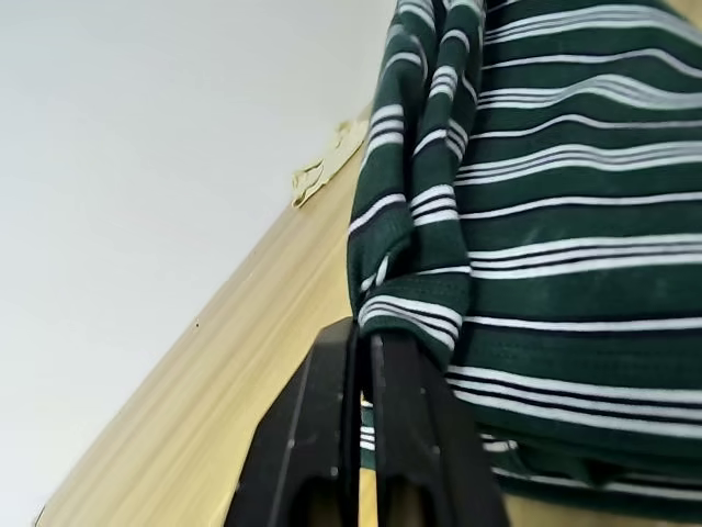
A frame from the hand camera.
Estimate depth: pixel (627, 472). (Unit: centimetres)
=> roughly 8.6 centimetres
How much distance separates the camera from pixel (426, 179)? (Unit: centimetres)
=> roughly 11.3 centimetres
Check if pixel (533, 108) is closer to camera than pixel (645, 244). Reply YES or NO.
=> NO
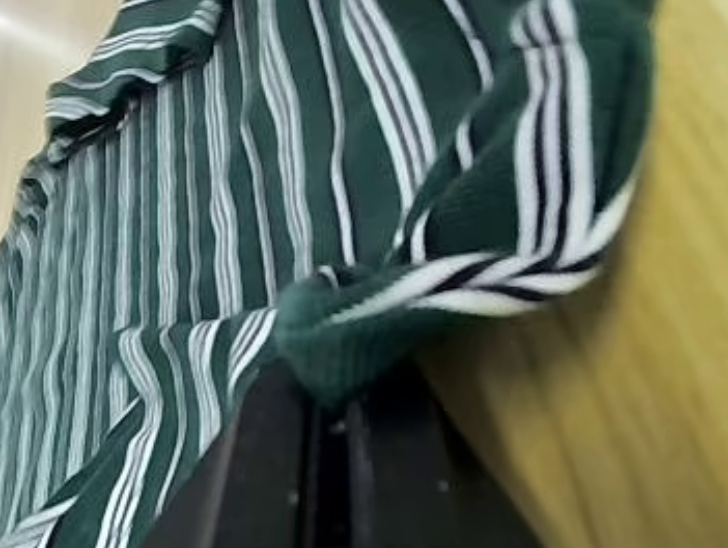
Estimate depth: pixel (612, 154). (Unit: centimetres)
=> roughly 7.8 centimetres
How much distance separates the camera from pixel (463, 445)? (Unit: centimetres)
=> roughly 7.1 centimetres
